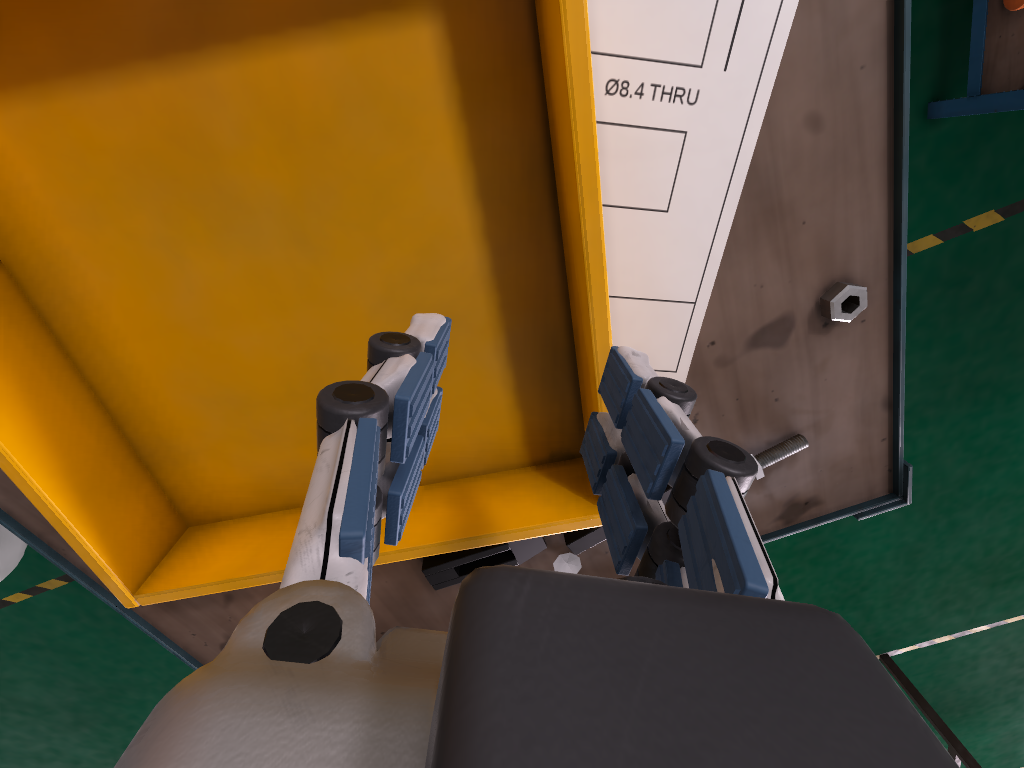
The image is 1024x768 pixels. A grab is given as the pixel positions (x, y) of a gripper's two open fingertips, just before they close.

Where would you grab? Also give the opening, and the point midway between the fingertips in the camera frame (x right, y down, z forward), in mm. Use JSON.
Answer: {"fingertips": [[815, 332], [859, 266]], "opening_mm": 47, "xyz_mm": [217, -56, 290]}

